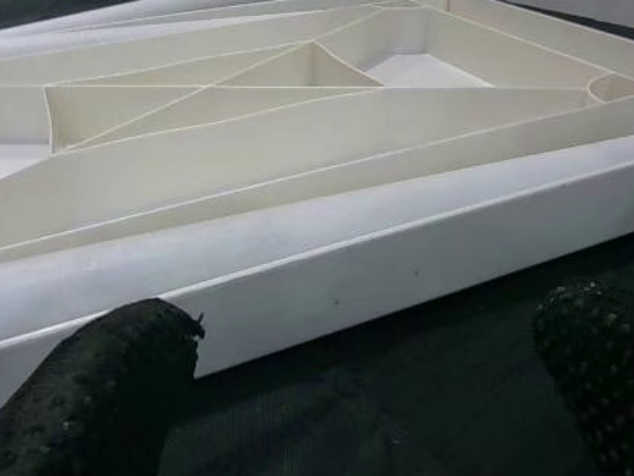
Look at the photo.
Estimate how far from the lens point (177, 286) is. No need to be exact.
0.17 m
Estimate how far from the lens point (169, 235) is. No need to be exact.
0.19 m
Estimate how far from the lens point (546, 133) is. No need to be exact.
0.26 m
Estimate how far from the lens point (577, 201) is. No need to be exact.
0.21 m
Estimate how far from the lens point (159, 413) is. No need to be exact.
0.08 m
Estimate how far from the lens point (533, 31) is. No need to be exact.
0.41 m
